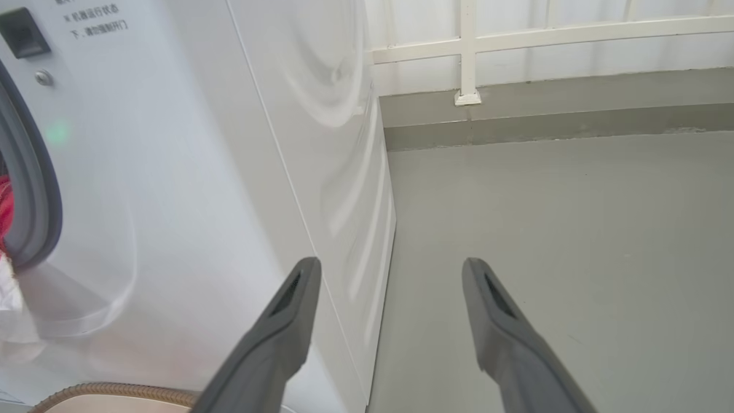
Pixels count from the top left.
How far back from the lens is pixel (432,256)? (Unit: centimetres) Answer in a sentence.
It's 65.9 cm away.
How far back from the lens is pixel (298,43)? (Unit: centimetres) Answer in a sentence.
It's 27.3 cm away.
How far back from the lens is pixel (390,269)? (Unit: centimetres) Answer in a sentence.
It's 65.0 cm away.
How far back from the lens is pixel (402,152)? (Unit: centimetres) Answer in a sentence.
It's 99.4 cm away.
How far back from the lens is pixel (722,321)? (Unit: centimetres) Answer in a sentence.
It's 45.2 cm away.
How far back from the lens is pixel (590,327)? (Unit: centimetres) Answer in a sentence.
It's 48.7 cm away.
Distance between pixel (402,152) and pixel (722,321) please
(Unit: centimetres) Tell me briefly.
Best guess: 73.3 cm.
